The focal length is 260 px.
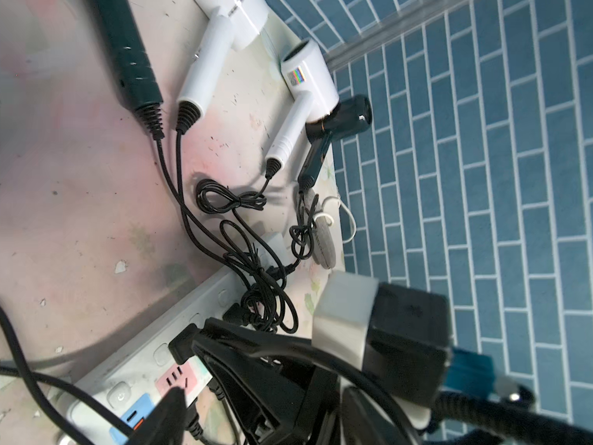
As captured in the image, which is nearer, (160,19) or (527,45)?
(160,19)

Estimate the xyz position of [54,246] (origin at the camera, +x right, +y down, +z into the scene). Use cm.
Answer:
(-18.5, 1.7, 17.7)

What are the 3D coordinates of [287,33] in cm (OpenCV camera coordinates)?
(-2.3, -33.9, 53.2)

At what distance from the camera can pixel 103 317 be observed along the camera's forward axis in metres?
0.20

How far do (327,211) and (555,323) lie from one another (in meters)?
0.47

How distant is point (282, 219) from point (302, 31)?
1.380ft

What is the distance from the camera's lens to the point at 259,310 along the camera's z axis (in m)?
0.31

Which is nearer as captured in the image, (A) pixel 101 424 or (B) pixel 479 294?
(A) pixel 101 424

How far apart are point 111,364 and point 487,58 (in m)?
0.76

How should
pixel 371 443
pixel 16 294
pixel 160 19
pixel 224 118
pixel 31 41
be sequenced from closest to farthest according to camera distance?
pixel 371 443, pixel 16 294, pixel 31 41, pixel 160 19, pixel 224 118

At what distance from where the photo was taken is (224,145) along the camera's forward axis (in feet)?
1.14

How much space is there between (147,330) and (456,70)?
712 millimetres

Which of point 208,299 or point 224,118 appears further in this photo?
point 224,118

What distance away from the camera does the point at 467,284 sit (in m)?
0.61

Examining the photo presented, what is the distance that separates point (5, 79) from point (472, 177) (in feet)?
2.32

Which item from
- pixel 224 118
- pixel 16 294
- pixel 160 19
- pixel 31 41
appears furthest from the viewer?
pixel 224 118

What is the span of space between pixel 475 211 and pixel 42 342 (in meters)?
0.71

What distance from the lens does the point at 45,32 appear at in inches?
7.58

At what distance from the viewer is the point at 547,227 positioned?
543 mm

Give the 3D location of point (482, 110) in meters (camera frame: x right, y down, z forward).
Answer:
(0.362, -0.205, 0.586)

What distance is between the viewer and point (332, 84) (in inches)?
19.72

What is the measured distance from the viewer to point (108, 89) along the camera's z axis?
22.8 cm

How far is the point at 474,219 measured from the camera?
0.60 metres
